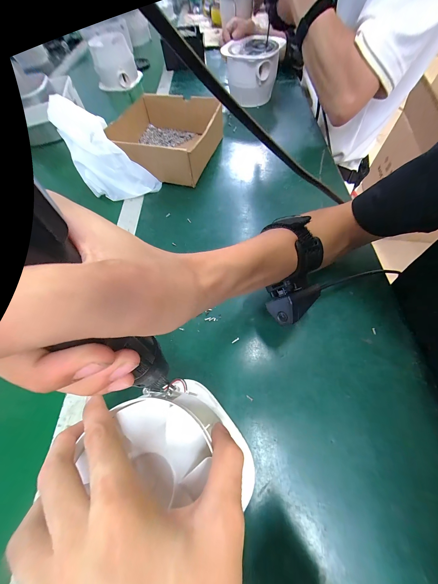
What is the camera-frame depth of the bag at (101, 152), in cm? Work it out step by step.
Edges: (49, 97), (140, 197)
Real size across the view ≈ 26.2 cm
Size in the image = √((140 − 49)² + (197 − 97)²) = 135 px
Focal length ≈ 210 px
Distance from the camera = focal length × real size / size in the image = 210 × 26.2 / 135 = 40.8 cm
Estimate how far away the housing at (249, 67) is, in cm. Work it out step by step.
Edges: (253, 35), (253, 107)
Real size across the view ≈ 19.2 cm
Size in the image = 107 − 35 = 72 px
Distance from the camera = focal length × real size / size in the image = 210 × 19.2 / 72 = 56.0 cm
